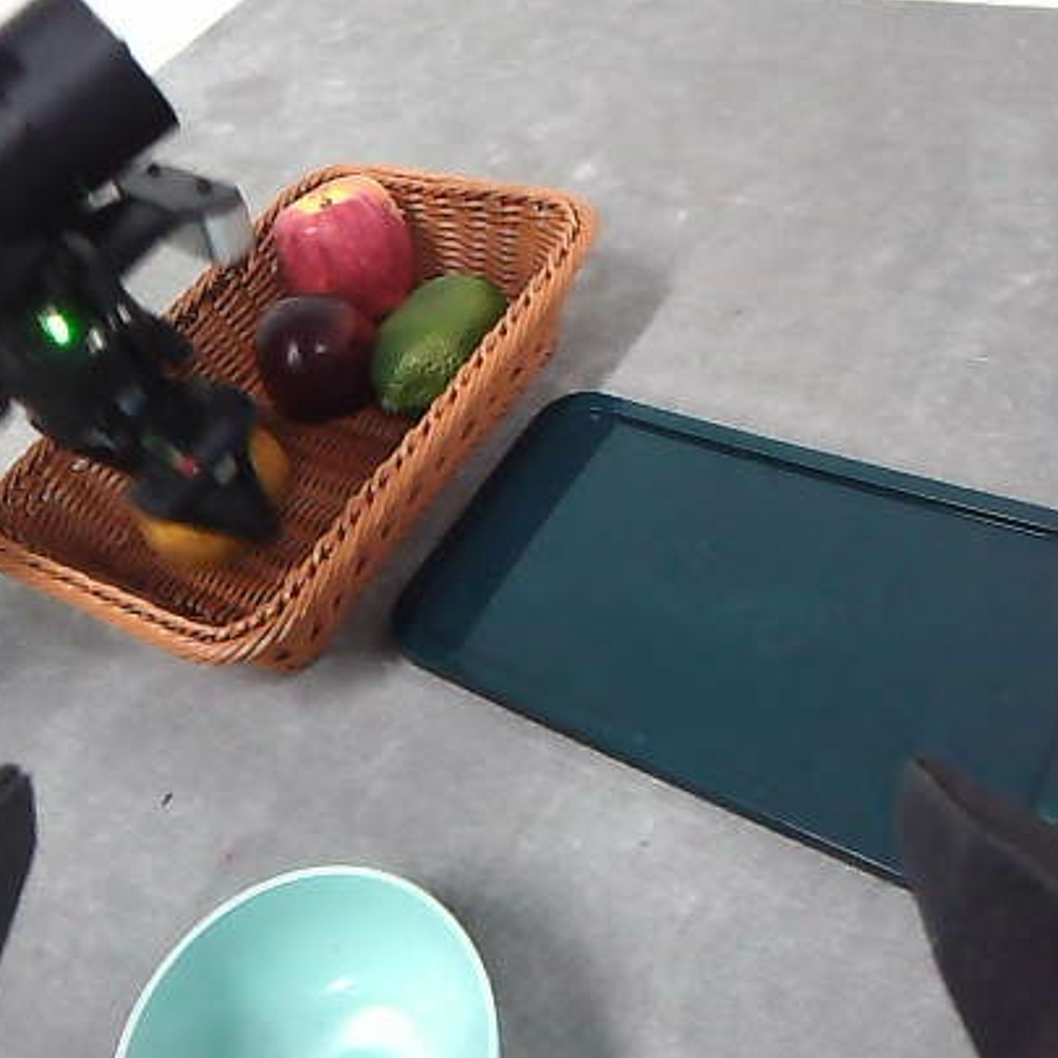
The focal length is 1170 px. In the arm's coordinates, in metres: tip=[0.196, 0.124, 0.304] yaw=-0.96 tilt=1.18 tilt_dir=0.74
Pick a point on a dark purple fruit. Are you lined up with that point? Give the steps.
Dark purple fruit: at (312, 351)
Going straight down, the gripper lands: below the image
Error right in the image ≈ -0.132 m
Error up in the image ≈ 0.376 m
Image right, in the arm's axes = (cos(yaw), sin(yaw)) = (cos(-0.96), sin(-0.96)) = (0.574, -0.819)
Image up, in the arm's axes = (-sin(yaw), cos(yaw)) = (0.819, 0.574)
Move = error right × image right + error up × image up = -0.132 × (0.574, -0.819) + 0.376 × (0.819, 0.574) = (0.232, 0.324) m
Target = tip + move = (0.196, 0.124) + (0.232, 0.324) = (0.428, 0.448) m
Length of the move = √(0.232² + 0.324²) = 0.398 m
Lined up (within 0.02 m)? 0.398 ≥ 0.02, so no
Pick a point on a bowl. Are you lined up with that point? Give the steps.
Bowl: at (301, 1017)
Going straight down, the gripper lands: below the image
Error right in the image ≈ -0.138 m
Error up in the image ≈ 0.098 m
Image right, in the arm's axes = (cos(yaw), sin(yaw)) = (cos(-0.96), sin(-0.96)) = (0.574, -0.819)
Image up, in the arm's axes = (-sin(yaw), cos(yaw)) = (0.819, 0.574)
Move = error right × image right + error up × image up = -0.138 × (0.574, -0.819) + 0.098 × (0.819, 0.574) = (0.001, 0.169) m
Target = tip + move = (0.196, 0.124) + (0.001, 0.169) = (0.197, 0.293) m
Length of the move = √(0.001² + 0.169²) = 0.169 m
Lined up (within 0.02 m)? 0.169 ≥ 0.02, so no
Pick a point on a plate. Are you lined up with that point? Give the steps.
Plate: at (785, 623)
Going straight down, the gripper lands: below the image
Error right in the image ≈ 0.048 m
Error up in the image ≈ 0.227 m
Image right, in the arm's axes = (cos(yaw), sin(yaw)) = (cos(-0.96), sin(-0.96)) = (0.574, -0.819)
Image up, in the arm's axes = (-sin(yaw), cos(yaw)) = (0.819, 0.574)
Move = error right × image right + error up × image up = 0.048 × (0.574, -0.819) + 0.227 × (0.819, 0.574) = (0.213, 0.091) m
Target = tip + move = (0.196, 0.124) + (0.213, 0.091) = (0.409, 0.215) m
Length of the move = √(0.213² + 0.091²) = 0.232 m
Lined up (within 0.02 m)? 0.232 ≥ 0.02, so no
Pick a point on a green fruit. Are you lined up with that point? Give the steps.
Green fruit: at (437, 338)
Going straight down, the gripper lands: below the image
Error right in the image ≈ -0.074 m
Error up in the image ≈ 0.370 m
Image right, in the arm's axes = (cos(yaw), sin(yaw)) = (cos(-0.96), sin(-0.96)) = (0.574, -0.819)
Image up, in the arm's axes = (-sin(yaw), cos(yaw)) = (0.819, 0.574)
Move = error right × image right + error up × image up = -0.074 × (0.574, -0.819) + 0.370 × (0.819, 0.574) = (0.261, 0.273) m
Target = tip + move = (0.196, 0.124) + (0.261, 0.273) = (0.457, 0.397) m
Length of the move = √(0.261² + 0.273²) = 0.378 m
Lined up (within 0.02 m)? 0.378 ≥ 0.02, so no
